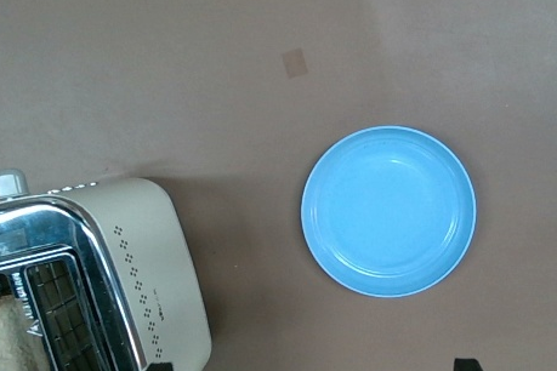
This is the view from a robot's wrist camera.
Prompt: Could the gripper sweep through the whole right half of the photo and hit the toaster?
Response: no

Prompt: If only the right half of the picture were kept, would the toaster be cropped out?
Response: yes

